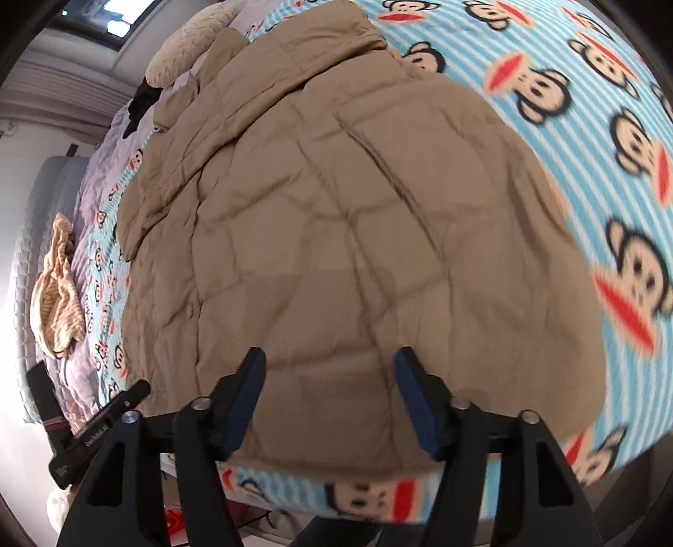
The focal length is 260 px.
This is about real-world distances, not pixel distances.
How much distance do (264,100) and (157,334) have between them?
0.289m

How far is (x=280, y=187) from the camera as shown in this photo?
0.591 ft

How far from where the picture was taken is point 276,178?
0.185 meters

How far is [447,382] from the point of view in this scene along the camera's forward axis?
0.371 feet

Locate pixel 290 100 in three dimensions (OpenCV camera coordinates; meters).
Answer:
(-0.037, -0.176, 0.196)

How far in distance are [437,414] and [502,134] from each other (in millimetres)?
157

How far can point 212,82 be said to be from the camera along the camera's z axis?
0.839 feet

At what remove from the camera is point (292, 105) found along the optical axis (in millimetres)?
193

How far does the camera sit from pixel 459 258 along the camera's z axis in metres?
0.118

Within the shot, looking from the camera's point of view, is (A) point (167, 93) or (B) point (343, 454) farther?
(A) point (167, 93)

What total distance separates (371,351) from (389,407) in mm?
33

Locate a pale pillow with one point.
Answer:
(184, 42)

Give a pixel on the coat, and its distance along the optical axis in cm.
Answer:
[358,219], 14.6 cm

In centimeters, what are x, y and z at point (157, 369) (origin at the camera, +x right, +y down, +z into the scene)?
(-20.9, 10.0, 25.0)

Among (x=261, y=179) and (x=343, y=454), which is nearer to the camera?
(x=343, y=454)

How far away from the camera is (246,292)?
0.596 feet

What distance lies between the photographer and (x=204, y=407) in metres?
0.071

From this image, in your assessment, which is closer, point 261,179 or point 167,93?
point 261,179

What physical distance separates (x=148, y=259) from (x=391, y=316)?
13.64 inches
